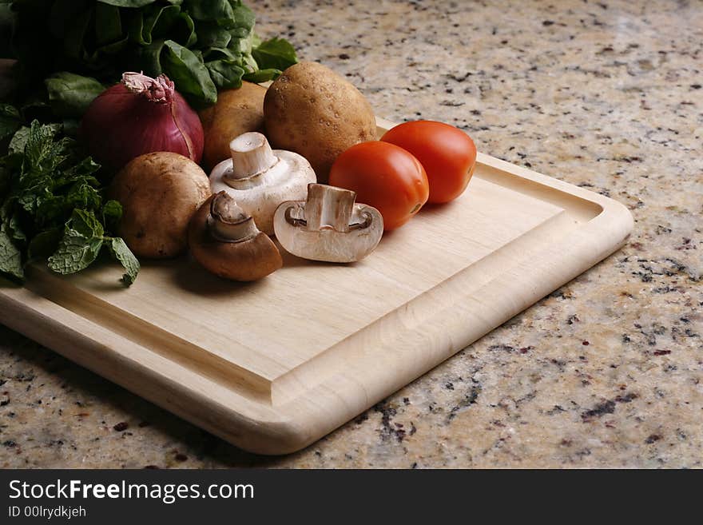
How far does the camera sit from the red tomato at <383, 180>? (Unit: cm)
83.9
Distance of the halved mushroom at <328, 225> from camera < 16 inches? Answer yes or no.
no
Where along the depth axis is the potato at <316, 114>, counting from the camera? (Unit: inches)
34.7
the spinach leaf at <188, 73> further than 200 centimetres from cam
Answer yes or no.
no
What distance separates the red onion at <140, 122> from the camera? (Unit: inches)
33.8
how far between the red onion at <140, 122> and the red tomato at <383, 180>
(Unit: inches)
5.7
